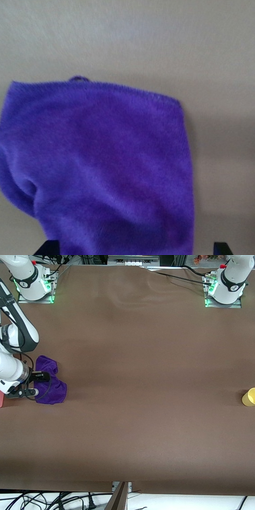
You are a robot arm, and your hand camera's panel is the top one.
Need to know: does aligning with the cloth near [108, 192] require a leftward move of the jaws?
yes
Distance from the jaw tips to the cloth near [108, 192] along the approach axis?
about 2.2 cm
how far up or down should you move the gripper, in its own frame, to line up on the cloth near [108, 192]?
up: 3.0 cm
